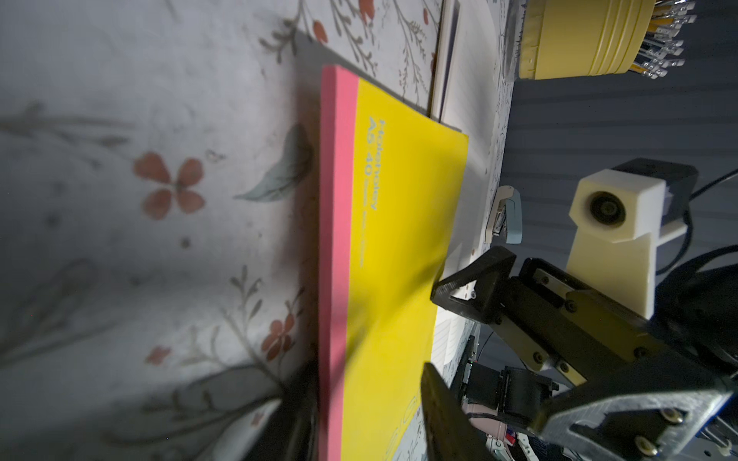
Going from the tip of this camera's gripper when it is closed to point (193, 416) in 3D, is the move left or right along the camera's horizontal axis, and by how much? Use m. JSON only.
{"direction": "left", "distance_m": 0.041}

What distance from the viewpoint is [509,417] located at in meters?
0.420

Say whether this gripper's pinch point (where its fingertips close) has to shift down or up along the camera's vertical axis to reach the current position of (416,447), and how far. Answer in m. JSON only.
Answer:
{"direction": "down", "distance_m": 0.151}

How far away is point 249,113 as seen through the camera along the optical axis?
2.38 inches

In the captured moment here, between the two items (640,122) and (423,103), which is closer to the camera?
(423,103)

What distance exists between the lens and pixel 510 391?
17.38 inches

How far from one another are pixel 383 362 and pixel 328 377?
5.6 centimetres

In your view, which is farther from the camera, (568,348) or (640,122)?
(640,122)

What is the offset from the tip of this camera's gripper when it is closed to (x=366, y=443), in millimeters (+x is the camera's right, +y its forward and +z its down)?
(-2, 39, 54)

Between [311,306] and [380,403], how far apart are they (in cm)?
8.6

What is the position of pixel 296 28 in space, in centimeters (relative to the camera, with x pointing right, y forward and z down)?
(-1.9, 6.8, -5.0)

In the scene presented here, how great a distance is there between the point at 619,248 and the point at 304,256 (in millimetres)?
176

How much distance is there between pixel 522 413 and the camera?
411 millimetres

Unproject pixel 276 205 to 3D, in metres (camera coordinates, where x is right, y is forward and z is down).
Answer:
(-0.025, 0.071, -0.006)

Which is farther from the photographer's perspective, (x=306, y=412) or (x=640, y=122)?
(x=640, y=122)

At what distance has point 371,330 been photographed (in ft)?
0.365

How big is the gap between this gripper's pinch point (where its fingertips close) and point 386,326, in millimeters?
34

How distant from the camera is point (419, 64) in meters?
0.137

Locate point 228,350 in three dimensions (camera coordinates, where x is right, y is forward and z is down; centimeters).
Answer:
(-3.5, 6.5, 2.8)

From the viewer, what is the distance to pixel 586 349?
16.2 cm

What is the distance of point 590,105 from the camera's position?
1.946 feet

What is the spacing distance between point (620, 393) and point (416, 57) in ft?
0.566

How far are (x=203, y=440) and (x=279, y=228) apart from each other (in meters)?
0.052

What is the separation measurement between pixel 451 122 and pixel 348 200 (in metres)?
0.136

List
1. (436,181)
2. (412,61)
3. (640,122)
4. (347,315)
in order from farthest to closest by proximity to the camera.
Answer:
1. (640,122)
2. (436,181)
3. (412,61)
4. (347,315)

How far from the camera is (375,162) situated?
8.5 cm

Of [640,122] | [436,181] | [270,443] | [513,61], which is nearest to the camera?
[270,443]
